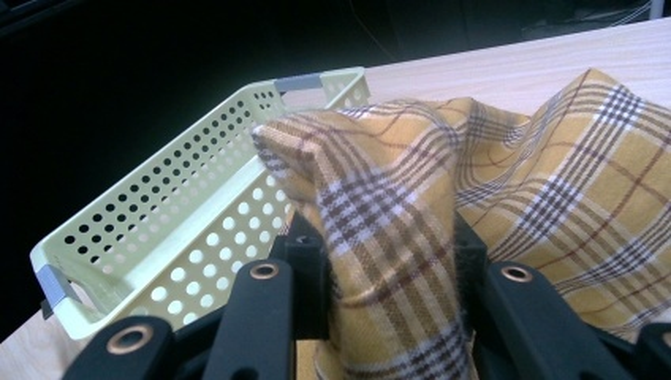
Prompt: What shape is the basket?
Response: The basket is rectangular with an open top.

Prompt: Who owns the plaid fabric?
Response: Can't tell from the photo.

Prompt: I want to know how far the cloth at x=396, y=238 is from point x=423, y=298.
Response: Straight-line distance, the cloth at x=396, y=238 to point x=423, y=298: 1.2 cm.

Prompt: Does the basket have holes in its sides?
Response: Yes, it does.

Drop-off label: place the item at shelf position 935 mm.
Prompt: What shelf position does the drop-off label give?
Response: 935 mm

